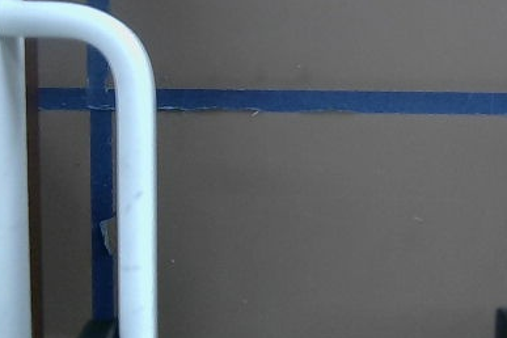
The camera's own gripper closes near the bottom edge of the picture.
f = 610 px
Are the gripper fingertips closer than 30 cm to the white handle located at <3, 17>?
[1] Yes [2] No
1
